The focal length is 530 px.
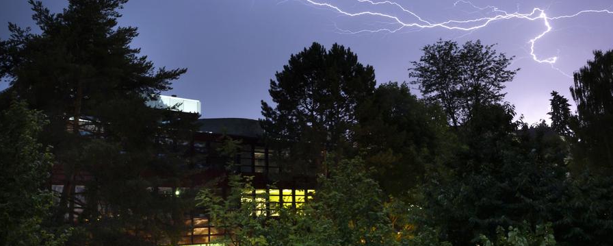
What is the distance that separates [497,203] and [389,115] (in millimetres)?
22012

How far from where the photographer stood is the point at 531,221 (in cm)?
1342

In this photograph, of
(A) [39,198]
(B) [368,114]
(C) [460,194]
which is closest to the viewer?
(A) [39,198]

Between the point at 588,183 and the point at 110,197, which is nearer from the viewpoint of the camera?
the point at 588,183

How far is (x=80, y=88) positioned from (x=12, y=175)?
14.6m

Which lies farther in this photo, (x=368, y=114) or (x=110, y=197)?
(x=368, y=114)

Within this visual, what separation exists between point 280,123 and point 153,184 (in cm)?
1207

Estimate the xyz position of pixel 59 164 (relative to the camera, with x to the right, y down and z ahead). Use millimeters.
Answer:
(-10050, 1668, 21634)

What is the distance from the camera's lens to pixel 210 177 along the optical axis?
34252 millimetres

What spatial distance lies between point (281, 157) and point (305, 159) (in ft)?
4.94

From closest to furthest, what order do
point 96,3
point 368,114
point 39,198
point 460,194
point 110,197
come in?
point 39,198
point 460,194
point 110,197
point 96,3
point 368,114

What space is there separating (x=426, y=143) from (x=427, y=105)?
5.45 metres

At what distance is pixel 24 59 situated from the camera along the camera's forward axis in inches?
952

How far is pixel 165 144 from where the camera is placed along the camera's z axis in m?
23.5

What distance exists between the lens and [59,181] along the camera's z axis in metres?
23.8

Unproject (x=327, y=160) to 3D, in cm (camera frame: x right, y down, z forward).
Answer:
(62, 110, 1567)

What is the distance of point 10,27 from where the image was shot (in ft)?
79.0

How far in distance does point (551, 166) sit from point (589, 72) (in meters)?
17.8

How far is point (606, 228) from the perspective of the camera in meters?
13.0

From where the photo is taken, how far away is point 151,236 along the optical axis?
21.8 metres

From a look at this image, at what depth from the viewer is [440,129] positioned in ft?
122

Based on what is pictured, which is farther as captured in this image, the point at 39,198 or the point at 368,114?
the point at 368,114

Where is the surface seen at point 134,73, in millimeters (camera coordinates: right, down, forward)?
(-8300, -2378, 25602)
